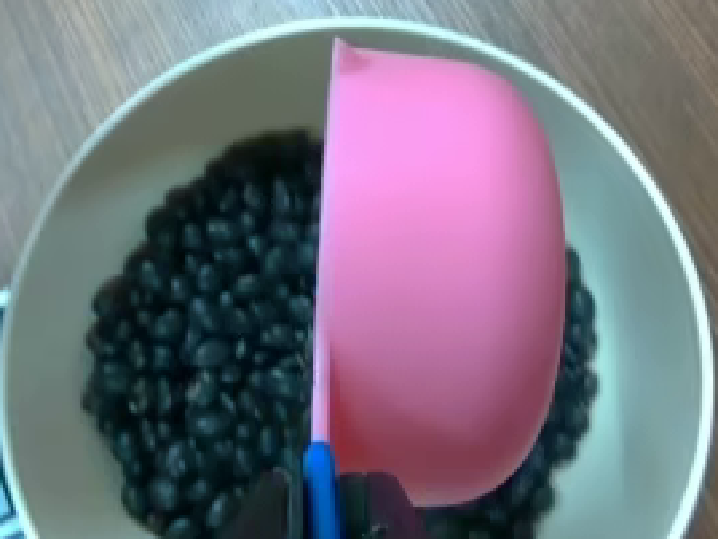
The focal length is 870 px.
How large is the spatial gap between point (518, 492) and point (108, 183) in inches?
5.42

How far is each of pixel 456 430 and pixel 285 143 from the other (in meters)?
0.15

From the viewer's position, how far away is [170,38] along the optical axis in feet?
1.10

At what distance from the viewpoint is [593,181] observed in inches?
8.33

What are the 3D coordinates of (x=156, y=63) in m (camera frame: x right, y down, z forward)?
(-0.080, -0.082, 0.336)

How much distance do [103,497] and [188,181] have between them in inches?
3.56

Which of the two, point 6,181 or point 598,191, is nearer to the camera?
point 598,191

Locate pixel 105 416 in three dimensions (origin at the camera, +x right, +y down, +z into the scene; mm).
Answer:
(-70, 40, 243)

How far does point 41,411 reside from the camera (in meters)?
0.22

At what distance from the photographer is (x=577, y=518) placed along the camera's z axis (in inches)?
9.04

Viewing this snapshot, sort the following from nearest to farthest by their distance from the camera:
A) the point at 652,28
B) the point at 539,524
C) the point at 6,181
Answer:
the point at 539,524 → the point at 652,28 → the point at 6,181

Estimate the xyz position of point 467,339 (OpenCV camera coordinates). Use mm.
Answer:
(15, 9, 123)

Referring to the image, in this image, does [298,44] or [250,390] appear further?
[250,390]

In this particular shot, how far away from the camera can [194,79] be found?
224mm

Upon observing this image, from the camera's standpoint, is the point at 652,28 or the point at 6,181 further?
the point at 6,181

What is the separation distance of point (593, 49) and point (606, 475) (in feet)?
0.52

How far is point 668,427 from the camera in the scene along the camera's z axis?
20.5 cm

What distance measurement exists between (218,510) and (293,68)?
121 millimetres

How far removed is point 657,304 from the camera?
208 mm

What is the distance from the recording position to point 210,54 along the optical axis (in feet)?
0.72

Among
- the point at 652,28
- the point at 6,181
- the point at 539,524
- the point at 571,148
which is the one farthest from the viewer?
the point at 6,181

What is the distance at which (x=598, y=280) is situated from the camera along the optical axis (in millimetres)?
233

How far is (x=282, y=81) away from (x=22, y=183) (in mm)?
149
